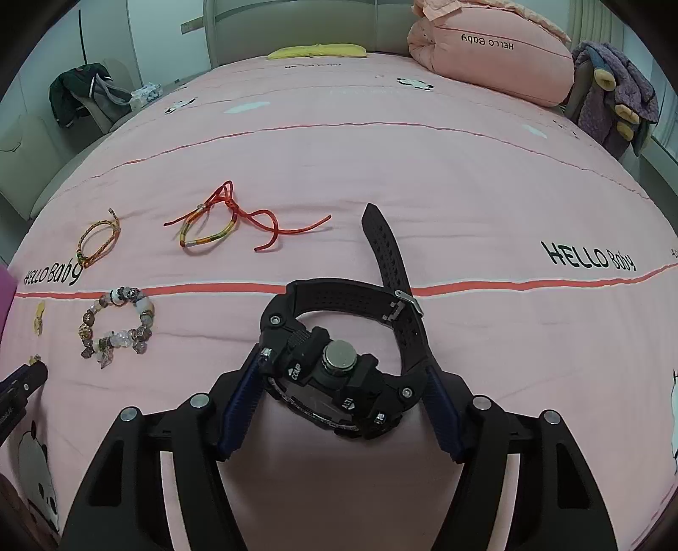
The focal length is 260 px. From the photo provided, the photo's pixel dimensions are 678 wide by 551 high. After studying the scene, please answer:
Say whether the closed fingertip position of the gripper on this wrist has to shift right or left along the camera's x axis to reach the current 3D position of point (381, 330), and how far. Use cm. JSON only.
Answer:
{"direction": "right", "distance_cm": 1.9}

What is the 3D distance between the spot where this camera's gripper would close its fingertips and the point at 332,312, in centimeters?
2.6

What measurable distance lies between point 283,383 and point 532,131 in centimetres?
62.1

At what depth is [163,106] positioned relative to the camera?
0.496 meters

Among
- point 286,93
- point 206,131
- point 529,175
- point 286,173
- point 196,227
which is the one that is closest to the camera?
point 196,227

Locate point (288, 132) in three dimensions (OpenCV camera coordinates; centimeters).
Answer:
(-6.1, -18.5, 26.2)

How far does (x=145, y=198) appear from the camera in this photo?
0.200 meters

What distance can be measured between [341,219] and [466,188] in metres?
0.120

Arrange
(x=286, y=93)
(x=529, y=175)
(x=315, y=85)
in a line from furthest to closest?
(x=315, y=85), (x=286, y=93), (x=529, y=175)

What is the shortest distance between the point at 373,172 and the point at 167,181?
21.2 centimetres

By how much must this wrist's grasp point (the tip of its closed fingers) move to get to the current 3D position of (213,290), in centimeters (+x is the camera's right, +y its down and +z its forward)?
(-7.3, -3.6, 0.7)

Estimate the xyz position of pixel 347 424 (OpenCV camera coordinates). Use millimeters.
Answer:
(3, 54, 96)

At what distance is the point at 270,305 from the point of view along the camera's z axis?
4.14 inches

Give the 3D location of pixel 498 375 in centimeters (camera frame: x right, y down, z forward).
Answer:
(7.8, 4.3, 10.7)

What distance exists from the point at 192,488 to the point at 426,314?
123 millimetres

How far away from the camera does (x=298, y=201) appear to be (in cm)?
18.0

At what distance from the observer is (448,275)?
0.468ft

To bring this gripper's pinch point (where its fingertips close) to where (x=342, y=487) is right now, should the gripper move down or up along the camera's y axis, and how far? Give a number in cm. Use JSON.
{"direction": "down", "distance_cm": 4.4}

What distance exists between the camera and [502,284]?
13.9cm

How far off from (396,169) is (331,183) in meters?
0.062

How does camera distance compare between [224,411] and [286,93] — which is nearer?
[224,411]

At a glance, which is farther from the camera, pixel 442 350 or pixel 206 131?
pixel 206 131

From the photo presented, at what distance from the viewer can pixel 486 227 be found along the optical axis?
0.548 ft

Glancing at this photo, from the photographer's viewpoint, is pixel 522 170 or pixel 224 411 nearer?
pixel 224 411

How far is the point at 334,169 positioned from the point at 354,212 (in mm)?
62

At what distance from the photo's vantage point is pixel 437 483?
8.2 cm

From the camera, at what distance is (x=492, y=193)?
194 mm
